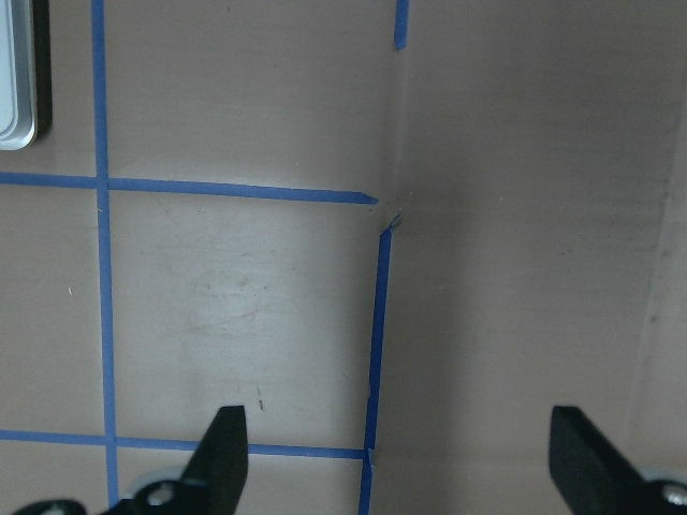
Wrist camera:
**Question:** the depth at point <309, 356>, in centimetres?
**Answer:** Roughly 43.0 centimetres.

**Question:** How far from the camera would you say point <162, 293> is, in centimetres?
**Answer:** Looks like 41.3 centimetres.

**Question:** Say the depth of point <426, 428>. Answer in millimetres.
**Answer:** 449 millimetres, roughly.

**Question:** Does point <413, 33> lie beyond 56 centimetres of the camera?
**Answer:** no

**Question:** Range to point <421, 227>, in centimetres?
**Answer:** I'd estimate 40.5 centimetres.

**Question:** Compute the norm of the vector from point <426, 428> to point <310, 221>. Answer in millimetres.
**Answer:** Around 213 millimetres, point to point.

